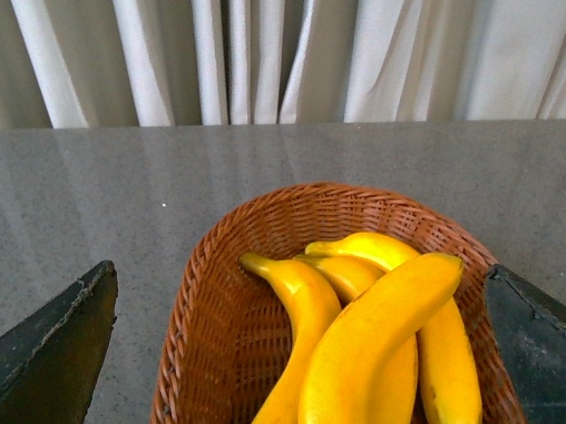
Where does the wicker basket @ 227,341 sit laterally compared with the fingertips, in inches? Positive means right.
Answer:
-1.4
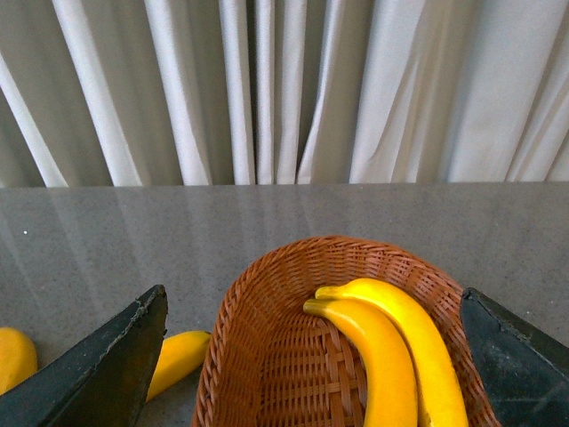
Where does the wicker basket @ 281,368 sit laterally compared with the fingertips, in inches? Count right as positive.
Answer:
-0.5
